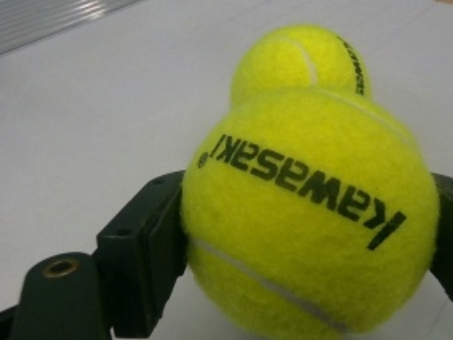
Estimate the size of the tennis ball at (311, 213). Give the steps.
True span ≈ 5.2 cm
Opposite edges: (188, 253), (429, 176)
Span in the image = √((429 - 188)² + (253 - 176)²) = 253 px
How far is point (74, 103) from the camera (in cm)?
21.7
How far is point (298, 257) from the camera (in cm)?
6.0
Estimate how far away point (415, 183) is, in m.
0.063
